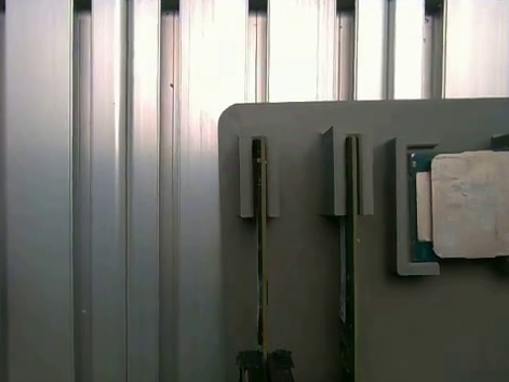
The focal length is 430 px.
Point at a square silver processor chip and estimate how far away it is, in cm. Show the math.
Pixel: (484, 189)
Opposite edges: (482, 150), (482, 258)
Apparent size = 258 - 150 = 108 px
Real size ~ 4.4 cm
Depth = focal length * real size / apparent size = 430 * 4.4 / 108 = 17.5 cm
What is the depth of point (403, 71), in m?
0.192
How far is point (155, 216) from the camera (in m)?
0.195
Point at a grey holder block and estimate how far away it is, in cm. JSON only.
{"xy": [335, 137], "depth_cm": 16.4}
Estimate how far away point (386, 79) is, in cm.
19.2
